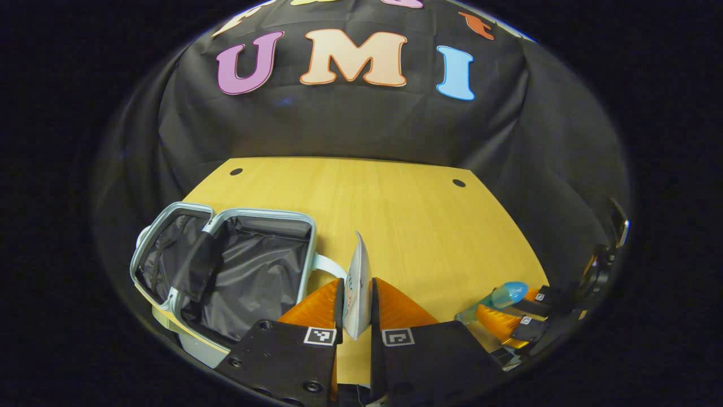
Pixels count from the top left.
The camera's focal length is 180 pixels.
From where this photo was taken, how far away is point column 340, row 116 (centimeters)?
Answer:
54.9 cm.
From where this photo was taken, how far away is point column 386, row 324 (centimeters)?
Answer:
7.4 cm.
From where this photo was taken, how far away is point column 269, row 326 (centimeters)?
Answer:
6.0 cm.
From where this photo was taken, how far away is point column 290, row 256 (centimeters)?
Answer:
31.6 cm.
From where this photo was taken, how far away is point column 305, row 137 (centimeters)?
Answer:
60.0 cm.
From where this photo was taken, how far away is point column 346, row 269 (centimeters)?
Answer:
32.0 cm.
